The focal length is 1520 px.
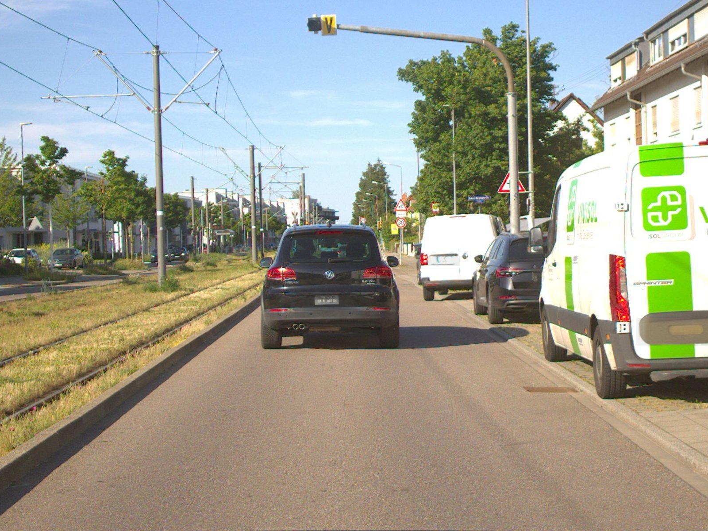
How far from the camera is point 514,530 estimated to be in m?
7.97

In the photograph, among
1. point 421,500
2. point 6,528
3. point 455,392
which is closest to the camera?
point 6,528

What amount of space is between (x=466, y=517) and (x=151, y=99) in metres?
37.3

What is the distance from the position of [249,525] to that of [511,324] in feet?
54.8

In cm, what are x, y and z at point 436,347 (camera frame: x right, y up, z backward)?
(111, -110, -2037)

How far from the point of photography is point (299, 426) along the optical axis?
12.3 metres

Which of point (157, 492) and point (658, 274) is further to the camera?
point (658, 274)

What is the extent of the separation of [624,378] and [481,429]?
195cm

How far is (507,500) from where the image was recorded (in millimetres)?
8873

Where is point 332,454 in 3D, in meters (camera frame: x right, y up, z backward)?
(-0.15, -1.31, -10.62)

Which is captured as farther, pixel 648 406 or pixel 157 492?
pixel 648 406

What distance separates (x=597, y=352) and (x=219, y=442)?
197 inches

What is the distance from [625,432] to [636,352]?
1139 mm

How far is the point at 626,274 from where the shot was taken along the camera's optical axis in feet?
42.6

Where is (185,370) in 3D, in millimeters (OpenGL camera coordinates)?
(-1905, -1179, -17163)

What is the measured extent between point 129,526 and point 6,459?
2633mm

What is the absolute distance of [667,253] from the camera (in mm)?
12956

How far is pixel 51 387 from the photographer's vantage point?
15.5 meters

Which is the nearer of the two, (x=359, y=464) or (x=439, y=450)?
(x=359, y=464)

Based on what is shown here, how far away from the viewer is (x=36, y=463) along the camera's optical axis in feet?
31.6

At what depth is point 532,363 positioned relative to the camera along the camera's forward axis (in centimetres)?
1781

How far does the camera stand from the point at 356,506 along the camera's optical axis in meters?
8.68

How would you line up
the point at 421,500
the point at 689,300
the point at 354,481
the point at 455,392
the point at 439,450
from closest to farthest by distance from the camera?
1. the point at 421,500
2. the point at 354,481
3. the point at 439,450
4. the point at 689,300
5. the point at 455,392
